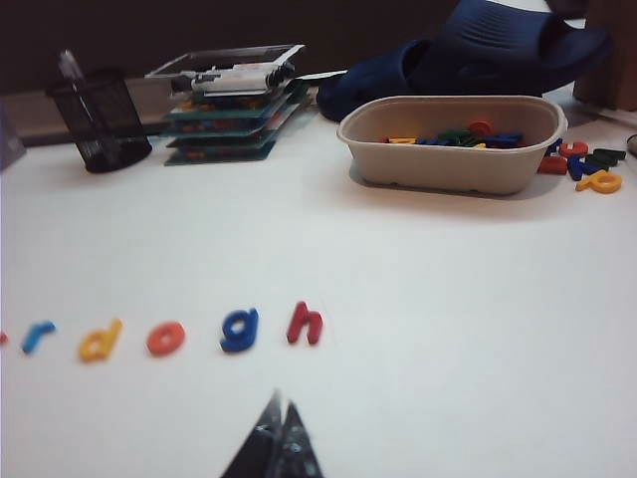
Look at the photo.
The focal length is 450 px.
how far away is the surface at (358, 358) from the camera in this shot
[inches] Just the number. 10.5
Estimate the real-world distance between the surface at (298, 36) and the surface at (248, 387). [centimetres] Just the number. 54.1
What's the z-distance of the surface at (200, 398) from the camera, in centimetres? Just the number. 26.2
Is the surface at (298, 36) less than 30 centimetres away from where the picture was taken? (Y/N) N.
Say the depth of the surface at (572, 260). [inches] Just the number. 12.0
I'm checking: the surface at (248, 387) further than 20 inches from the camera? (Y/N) N.
